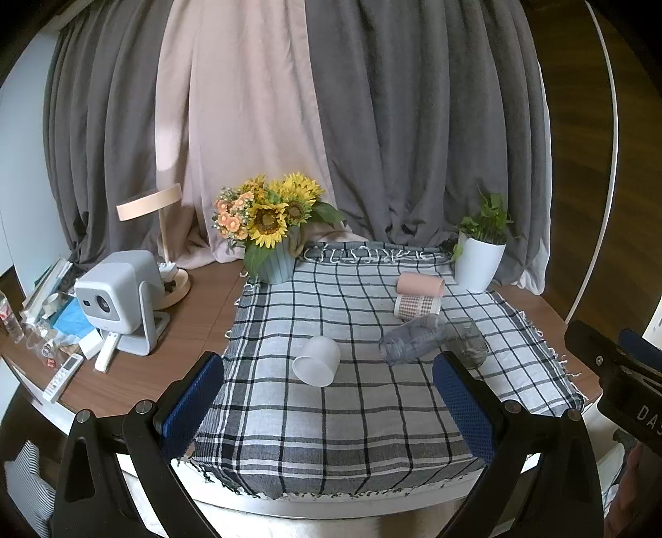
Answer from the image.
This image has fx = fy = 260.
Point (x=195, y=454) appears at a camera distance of 0.264 metres.
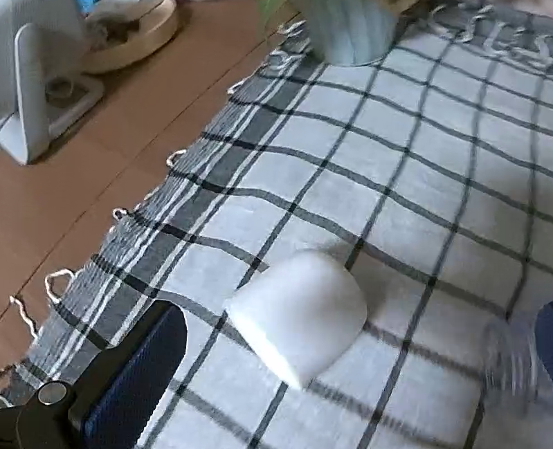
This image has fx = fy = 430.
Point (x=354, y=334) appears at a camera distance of 0.243 metres.
